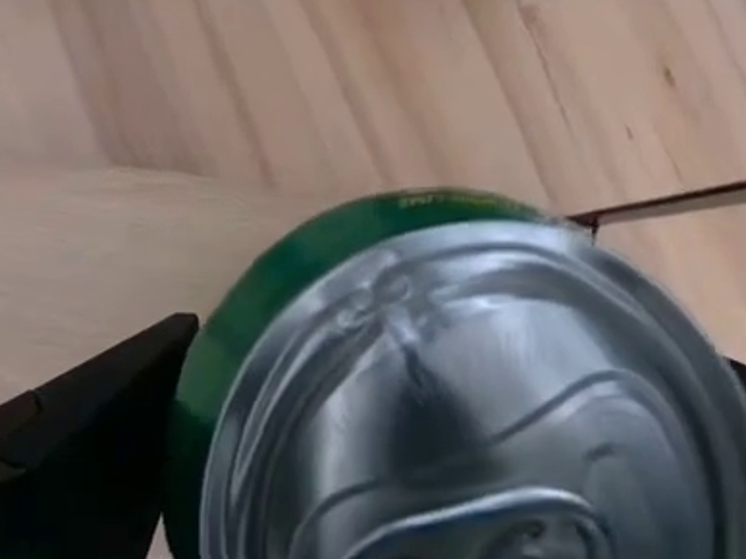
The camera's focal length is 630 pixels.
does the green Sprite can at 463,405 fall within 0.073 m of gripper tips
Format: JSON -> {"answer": true}
